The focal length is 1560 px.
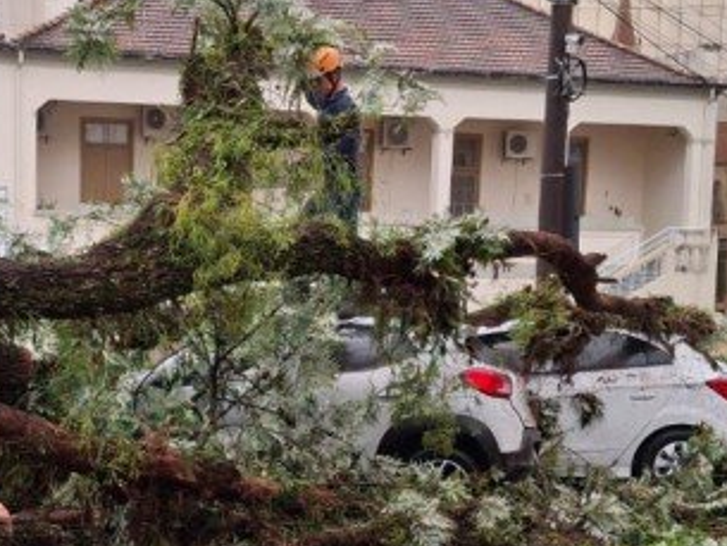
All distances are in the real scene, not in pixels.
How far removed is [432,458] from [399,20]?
24.8 metres

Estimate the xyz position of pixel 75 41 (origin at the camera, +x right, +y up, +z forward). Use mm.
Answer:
(-1894, 1522, 10173)

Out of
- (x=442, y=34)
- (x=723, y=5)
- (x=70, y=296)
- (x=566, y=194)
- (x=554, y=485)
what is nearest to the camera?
(x=70, y=296)

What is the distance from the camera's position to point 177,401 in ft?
32.5

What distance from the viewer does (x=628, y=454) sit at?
12632 mm

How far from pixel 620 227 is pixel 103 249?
94.6 feet

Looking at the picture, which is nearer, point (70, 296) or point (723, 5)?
point (70, 296)

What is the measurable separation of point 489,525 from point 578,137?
27363mm

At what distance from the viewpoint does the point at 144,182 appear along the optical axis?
30.9 ft

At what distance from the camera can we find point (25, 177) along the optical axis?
3076 centimetres

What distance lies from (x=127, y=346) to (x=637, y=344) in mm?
4921

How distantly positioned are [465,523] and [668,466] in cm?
327

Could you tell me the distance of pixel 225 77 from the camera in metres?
9.47

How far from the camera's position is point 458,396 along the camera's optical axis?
11.1 m

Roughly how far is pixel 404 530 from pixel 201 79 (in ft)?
10.0

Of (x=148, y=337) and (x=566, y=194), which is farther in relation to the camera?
(x=566, y=194)

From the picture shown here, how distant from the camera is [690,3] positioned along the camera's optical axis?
1889 inches

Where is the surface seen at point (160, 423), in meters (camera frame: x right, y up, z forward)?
(-1.28, -0.95, 9.72)

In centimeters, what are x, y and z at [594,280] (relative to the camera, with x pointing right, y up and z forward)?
(164, -6, 1140)

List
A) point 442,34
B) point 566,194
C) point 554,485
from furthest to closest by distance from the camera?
point 442,34
point 566,194
point 554,485

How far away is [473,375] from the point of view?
11.2 meters

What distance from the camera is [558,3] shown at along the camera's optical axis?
18.2 meters

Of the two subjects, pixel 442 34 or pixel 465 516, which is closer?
pixel 465 516
